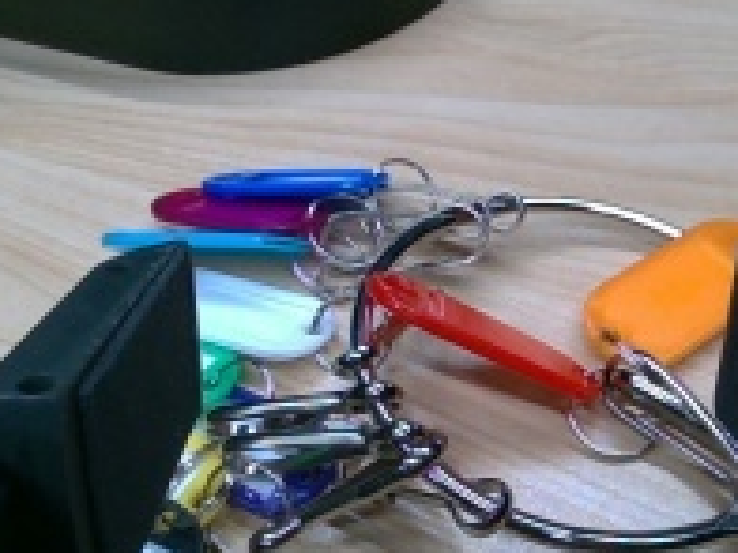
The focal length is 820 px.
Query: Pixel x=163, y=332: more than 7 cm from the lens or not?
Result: Yes
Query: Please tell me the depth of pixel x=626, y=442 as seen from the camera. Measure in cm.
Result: 14.9 cm
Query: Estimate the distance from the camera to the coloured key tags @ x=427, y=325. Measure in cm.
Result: 14.2 cm
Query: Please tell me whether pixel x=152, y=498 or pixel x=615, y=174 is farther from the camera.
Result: Pixel x=615, y=174
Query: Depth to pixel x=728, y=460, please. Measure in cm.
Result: 13.8 cm
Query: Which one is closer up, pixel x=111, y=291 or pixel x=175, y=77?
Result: Pixel x=111, y=291
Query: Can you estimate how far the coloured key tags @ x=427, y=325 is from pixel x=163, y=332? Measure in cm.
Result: 6.0 cm
